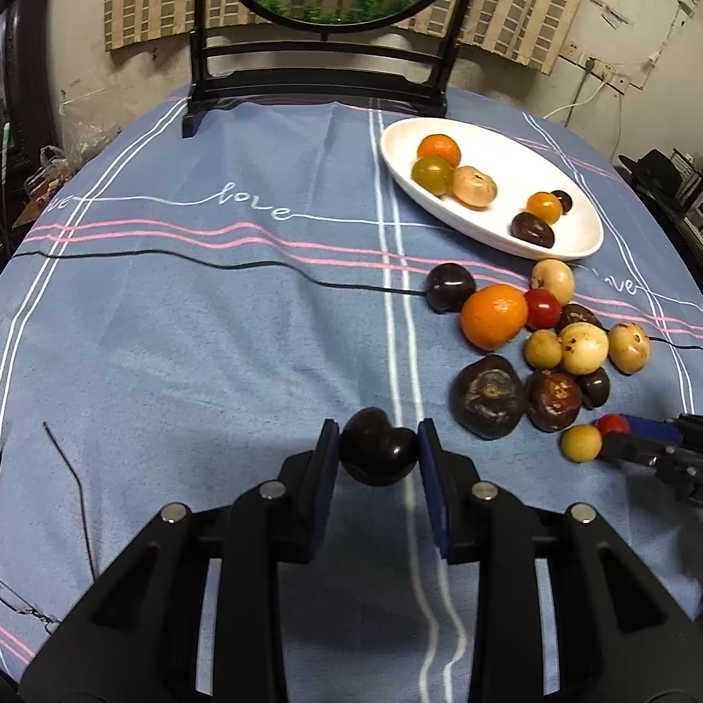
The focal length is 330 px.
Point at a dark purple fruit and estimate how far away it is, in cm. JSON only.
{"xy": [377, 455], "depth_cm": 11.4}
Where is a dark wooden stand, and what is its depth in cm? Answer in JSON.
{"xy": [318, 71], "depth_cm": 33.9}
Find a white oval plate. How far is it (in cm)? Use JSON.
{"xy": [485, 238], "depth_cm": 24.4}
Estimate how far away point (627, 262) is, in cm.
31.4
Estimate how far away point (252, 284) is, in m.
0.203
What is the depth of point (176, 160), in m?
0.269
